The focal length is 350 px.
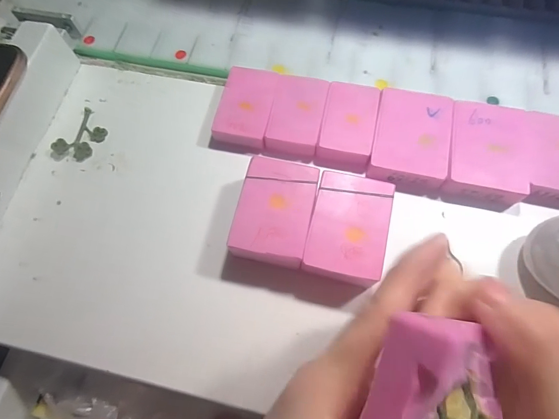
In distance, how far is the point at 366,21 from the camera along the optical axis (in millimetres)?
337

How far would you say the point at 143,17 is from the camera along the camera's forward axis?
13.64 inches

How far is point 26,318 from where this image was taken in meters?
0.259

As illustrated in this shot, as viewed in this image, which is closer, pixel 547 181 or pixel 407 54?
pixel 547 181

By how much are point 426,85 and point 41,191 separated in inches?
13.63

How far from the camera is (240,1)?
35.6cm

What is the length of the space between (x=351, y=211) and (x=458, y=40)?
8.55 inches

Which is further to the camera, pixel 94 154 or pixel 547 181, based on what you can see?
pixel 94 154

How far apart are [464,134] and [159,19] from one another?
1.004 ft

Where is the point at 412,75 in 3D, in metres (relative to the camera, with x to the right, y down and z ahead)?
(0.120, -0.121, 0.313)

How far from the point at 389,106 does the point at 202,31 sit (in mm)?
199

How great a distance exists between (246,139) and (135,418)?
9.55 inches

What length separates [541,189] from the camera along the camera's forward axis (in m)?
0.266

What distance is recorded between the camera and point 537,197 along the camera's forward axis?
0.887ft

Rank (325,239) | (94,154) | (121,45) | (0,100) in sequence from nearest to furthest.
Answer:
(325,239) → (0,100) → (94,154) → (121,45)

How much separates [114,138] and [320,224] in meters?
0.203

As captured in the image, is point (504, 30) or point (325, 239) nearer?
point (325, 239)

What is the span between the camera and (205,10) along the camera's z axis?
353 millimetres

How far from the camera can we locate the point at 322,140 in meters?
0.280

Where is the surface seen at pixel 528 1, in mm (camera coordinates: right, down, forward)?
(253, -211, 352)

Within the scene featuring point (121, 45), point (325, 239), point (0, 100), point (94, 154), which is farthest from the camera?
point (121, 45)

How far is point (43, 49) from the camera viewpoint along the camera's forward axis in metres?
0.296

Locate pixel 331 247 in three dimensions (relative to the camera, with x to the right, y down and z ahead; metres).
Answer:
(0.035, 0.026, 0.235)
